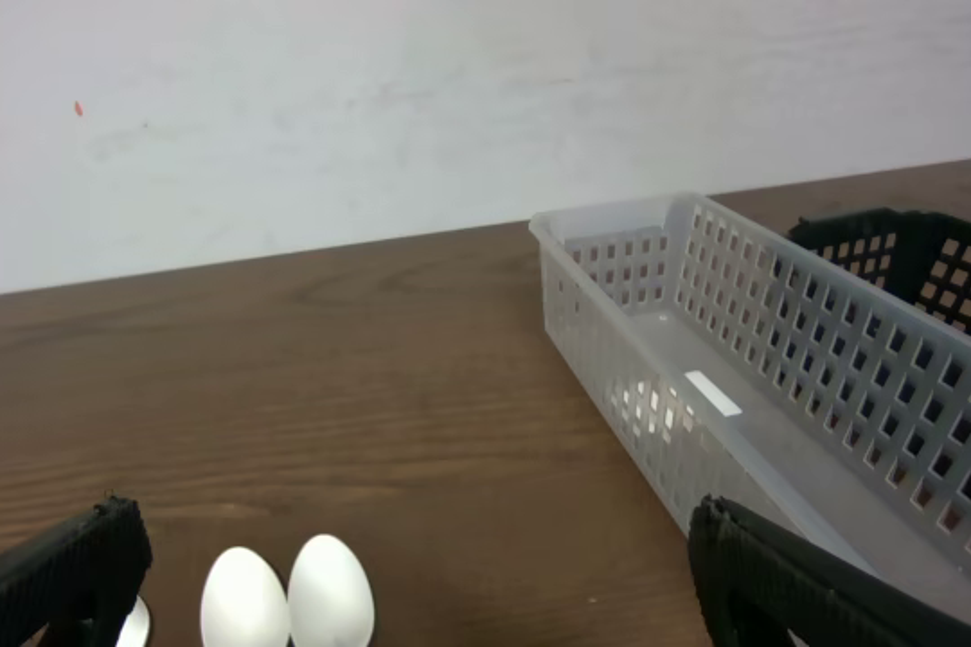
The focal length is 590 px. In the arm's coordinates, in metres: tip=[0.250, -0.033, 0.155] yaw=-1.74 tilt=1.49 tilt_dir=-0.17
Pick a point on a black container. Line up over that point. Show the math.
Black container: pixel (912, 250)
Spot straight below the gripper: below the picture
Gap right in the picture: about 0.321 m
Gap up in the picture: about 0.287 m
Picture right, in the arm's axes = (cos(yaw), sin(yaw)) = (cos(-1.74), sin(-1.74)) = (-0.168, -0.986)
Picture up, in the arm's axes = (-sin(yaw), cos(yaw)) = (0.986, -0.168)
Move = gap right * picture right + gap up * picture up = 0.321 * (-0.168, -0.986) + 0.287 * (0.986, -0.168) = (0.229, -0.365) m
Goal = tip + move = (0.250, -0.033) + (0.229, -0.365) = (0.479, -0.398) m
Distance to move = sqrt(0.229^2 + (-0.365)^2) = 0.431 m
Lined up before moving (within 0.02 m)? 0.431 >= 0.02, so no
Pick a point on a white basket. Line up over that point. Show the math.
White basket: pixel (784, 392)
Spot straight below the gripper: below the picture
Gap right in the picture: about 0.209 m
Gap up in the picture: about 0.211 m
Picture right, in the arm's axes = (cos(yaw), sin(yaw)) = (cos(-1.74), sin(-1.74)) = (-0.168, -0.986)
Picture up, in the arm's axes = (-sin(yaw), cos(yaw)) = (0.986, -0.168)
Move = gap right * picture right + gap up * picture up = 0.209 * (-0.168, -0.986) + 0.211 * (0.986, -0.168) = (0.173, -0.242) m
Goal = tip + move = (0.250, -0.033) + (0.173, -0.242) = (0.423, -0.275) m
Distance to move = sqrt(0.173^2 + (-0.242)^2) = 0.297 m
Lined up before moving (within 0.02 m)? 0.297 >= 0.02, so no
